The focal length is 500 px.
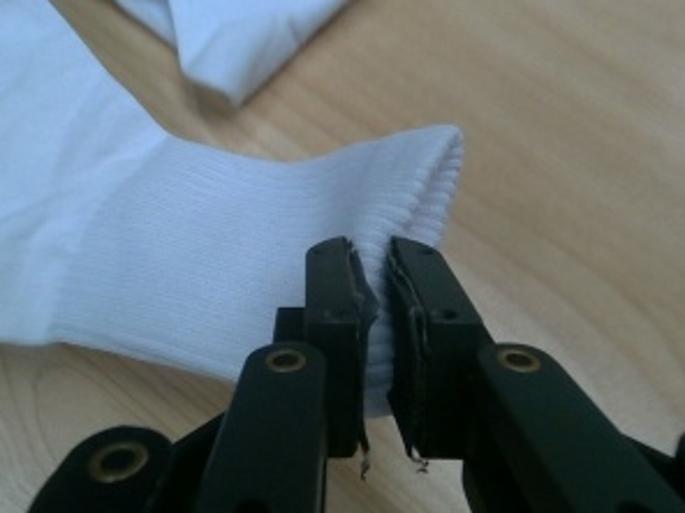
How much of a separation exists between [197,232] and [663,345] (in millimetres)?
137

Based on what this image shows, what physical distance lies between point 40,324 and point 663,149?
0.655ft

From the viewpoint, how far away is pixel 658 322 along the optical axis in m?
0.150

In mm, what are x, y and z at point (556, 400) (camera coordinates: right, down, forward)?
(26, 18, 63)

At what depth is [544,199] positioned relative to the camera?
0.553 feet

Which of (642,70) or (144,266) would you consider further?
(642,70)

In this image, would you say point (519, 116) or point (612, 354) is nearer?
point (612, 354)

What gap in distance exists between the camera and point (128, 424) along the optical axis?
14.5cm

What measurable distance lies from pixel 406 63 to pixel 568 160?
71 mm

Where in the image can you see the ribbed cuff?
[392,192]

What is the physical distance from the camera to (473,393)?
73 mm

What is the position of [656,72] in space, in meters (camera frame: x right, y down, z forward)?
(0.116, -0.068, 0.189)

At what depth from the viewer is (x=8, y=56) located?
0.187m

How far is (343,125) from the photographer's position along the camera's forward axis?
0.606ft

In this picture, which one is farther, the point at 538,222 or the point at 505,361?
the point at 538,222

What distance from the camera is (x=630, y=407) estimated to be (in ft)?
0.462

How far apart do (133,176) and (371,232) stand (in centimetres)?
9.4

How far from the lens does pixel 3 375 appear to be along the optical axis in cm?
15.2
